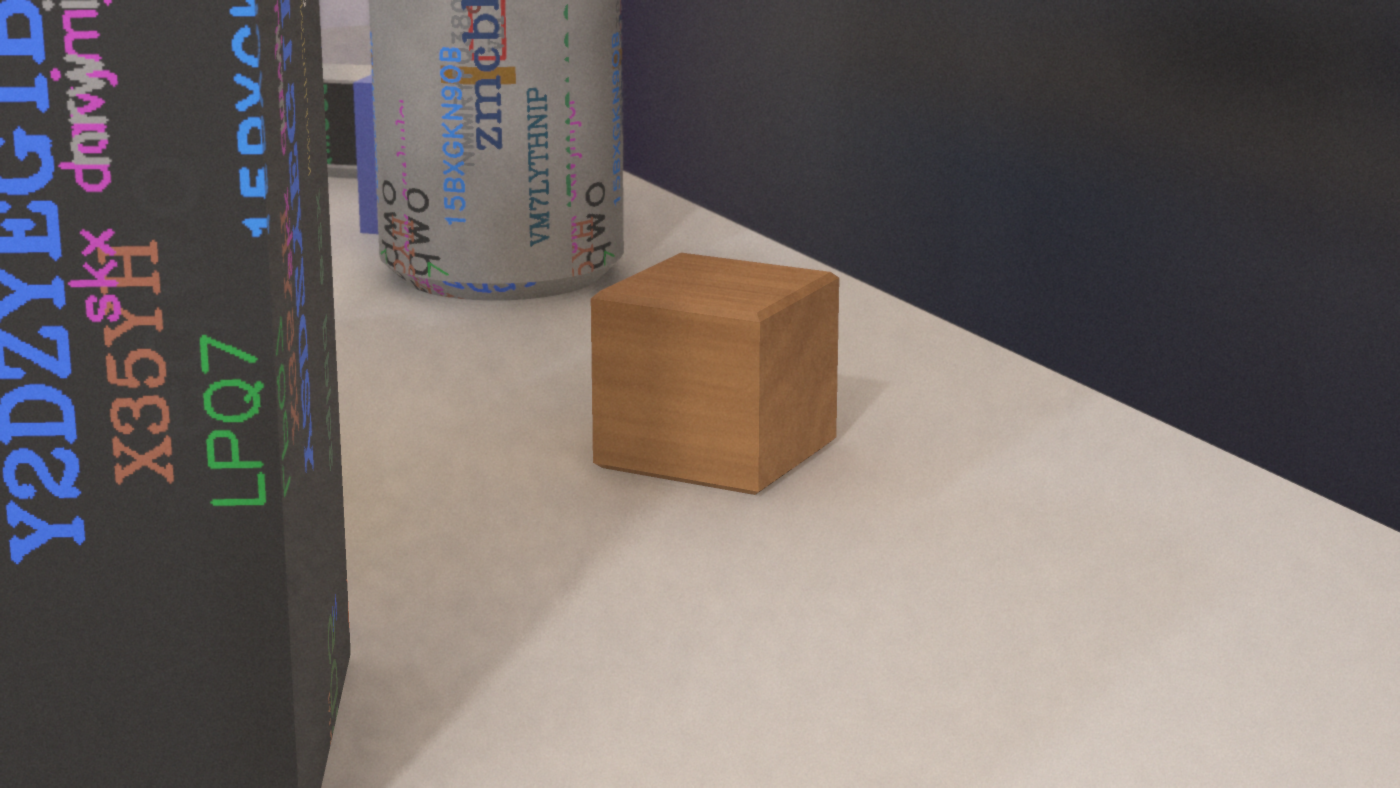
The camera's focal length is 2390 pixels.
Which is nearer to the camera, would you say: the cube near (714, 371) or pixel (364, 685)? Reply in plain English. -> Pixel (364, 685) is the nearer one.
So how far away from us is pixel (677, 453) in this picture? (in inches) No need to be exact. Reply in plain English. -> It's 18 inches away.
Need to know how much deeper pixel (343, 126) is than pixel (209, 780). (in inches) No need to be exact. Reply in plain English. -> Just about 16 inches.
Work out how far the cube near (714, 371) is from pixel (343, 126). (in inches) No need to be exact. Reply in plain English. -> Straight line: 12 inches.
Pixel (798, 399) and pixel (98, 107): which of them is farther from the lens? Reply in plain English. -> Pixel (798, 399) lies farther out.
